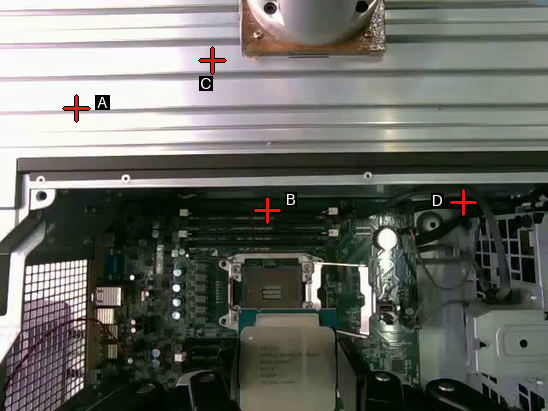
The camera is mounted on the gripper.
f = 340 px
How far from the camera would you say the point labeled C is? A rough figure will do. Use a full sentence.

From the viewpoint of this photo, the point labeled C is 15 inches away.

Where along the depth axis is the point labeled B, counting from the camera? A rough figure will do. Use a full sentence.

The distance from the camera to the point labeled B is 13 inches.

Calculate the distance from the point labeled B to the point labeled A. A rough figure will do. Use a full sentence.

The segment joining the point labeled B and the point labeled A has a length of 10 inches.

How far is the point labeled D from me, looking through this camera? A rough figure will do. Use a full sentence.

The estimated depth of the point labeled D from the camera is 14 inches.

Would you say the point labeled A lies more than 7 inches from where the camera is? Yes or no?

yes

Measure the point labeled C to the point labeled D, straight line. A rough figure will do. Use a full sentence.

The direct distance between the point labeled C and the point labeled D works out to 12 inches.

